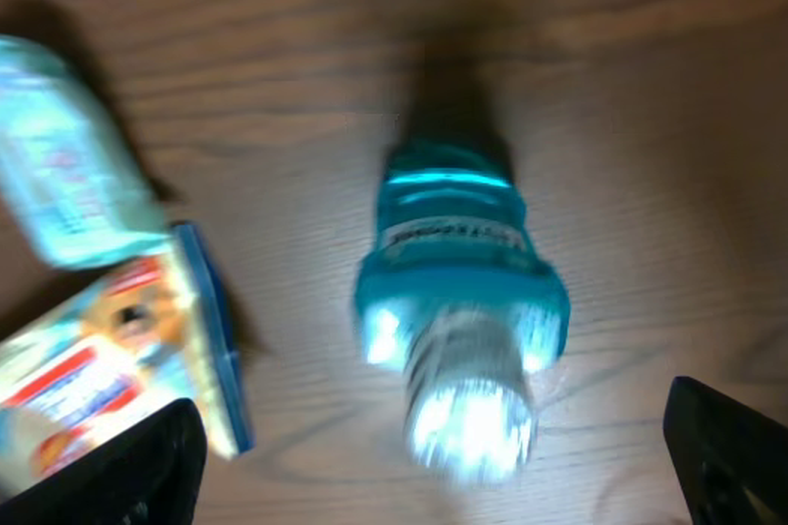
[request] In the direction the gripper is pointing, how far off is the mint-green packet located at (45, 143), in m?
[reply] 0.156 meters.
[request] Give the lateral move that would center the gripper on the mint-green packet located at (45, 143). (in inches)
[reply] 7.0 inches left.
